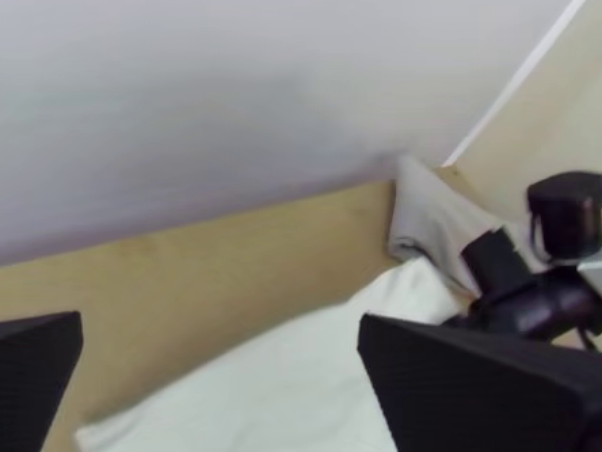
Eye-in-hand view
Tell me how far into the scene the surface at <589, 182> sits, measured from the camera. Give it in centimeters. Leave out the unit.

32.0

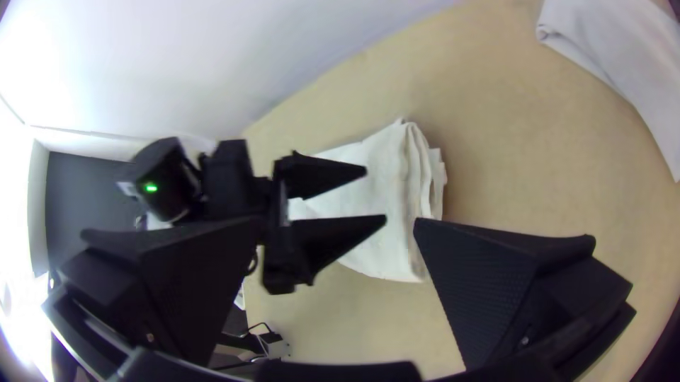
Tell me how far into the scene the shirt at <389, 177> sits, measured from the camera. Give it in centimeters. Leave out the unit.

28.1

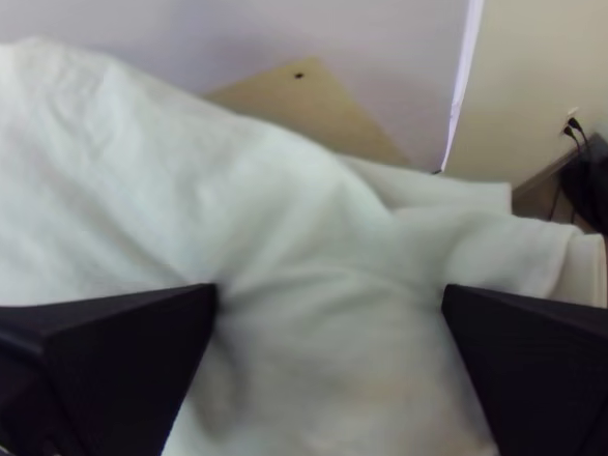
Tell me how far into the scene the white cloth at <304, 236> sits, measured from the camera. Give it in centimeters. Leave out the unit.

10.9

